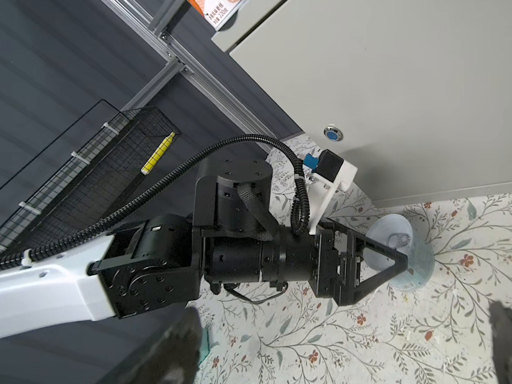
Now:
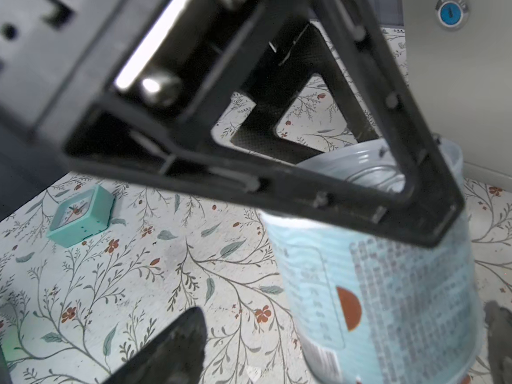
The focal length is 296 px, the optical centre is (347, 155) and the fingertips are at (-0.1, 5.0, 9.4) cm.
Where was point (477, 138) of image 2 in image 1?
[403, 180]
